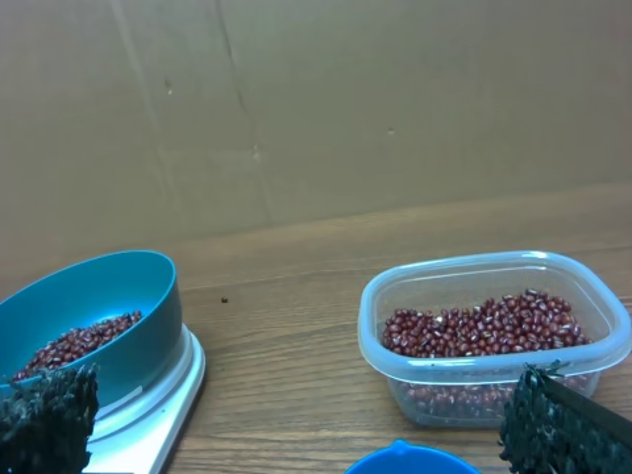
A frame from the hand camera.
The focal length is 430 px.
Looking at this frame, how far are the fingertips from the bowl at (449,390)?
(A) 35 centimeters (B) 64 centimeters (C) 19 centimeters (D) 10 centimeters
C

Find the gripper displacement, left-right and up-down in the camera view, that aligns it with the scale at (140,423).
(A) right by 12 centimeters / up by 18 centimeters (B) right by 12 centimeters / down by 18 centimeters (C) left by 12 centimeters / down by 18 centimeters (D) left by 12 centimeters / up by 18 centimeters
C

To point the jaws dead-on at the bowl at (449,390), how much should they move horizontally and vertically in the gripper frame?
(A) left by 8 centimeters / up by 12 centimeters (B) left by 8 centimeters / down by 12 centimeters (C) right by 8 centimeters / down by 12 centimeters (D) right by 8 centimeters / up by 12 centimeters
C

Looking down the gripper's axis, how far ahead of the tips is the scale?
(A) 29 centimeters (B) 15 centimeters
B

